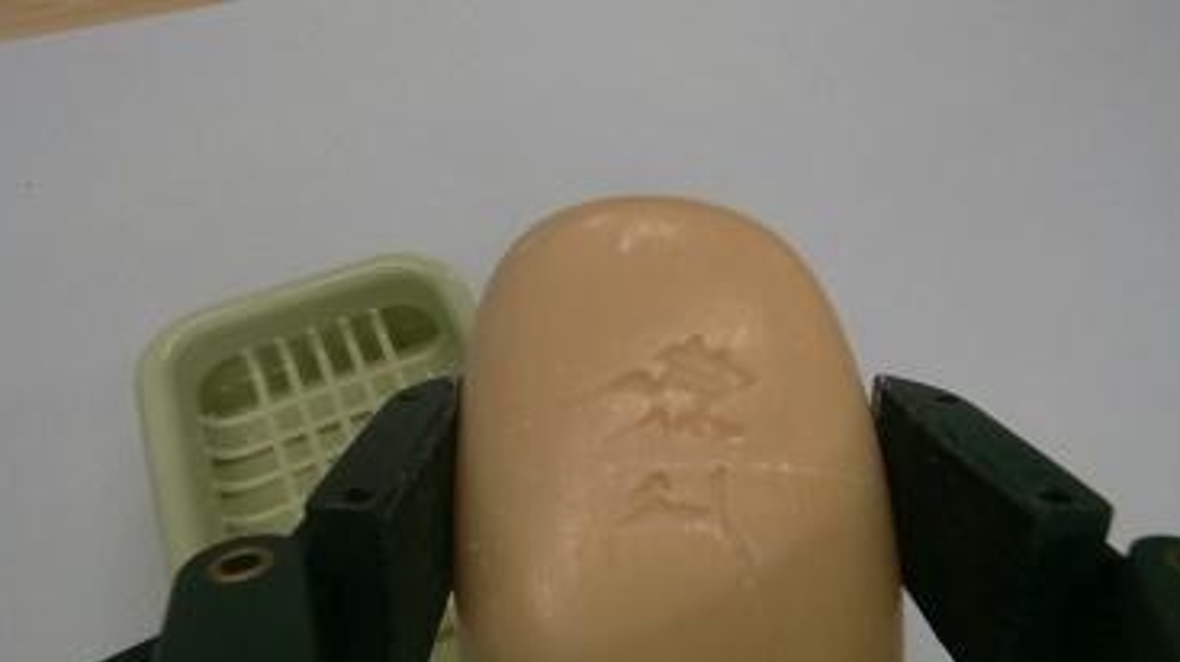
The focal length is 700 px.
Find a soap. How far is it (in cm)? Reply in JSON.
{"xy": [676, 557], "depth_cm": 7.4}
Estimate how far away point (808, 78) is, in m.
0.311
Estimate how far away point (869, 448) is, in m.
0.087
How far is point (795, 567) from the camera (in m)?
0.075
